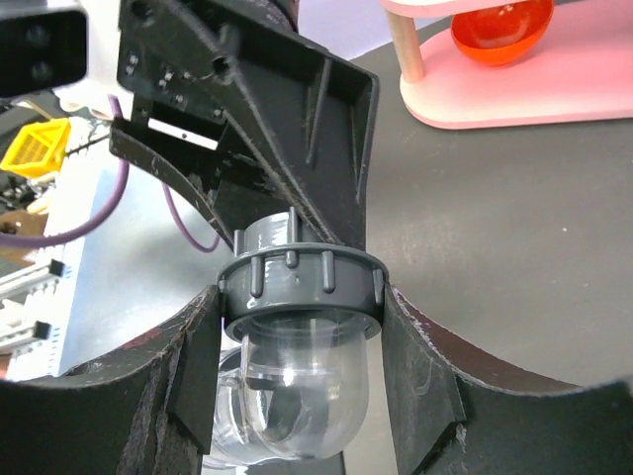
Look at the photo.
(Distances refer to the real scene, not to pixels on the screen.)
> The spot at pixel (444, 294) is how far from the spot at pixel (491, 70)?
roughly 30.2 cm
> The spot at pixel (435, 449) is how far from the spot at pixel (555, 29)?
roughly 59.2 cm
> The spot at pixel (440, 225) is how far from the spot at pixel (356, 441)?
roughly 26.6 cm
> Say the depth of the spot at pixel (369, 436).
roughly 40.8 cm
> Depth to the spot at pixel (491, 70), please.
roughly 50.3 cm
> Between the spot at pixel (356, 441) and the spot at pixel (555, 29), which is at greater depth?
the spot at pixel (555, 29)
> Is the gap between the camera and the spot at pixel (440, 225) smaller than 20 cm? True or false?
false
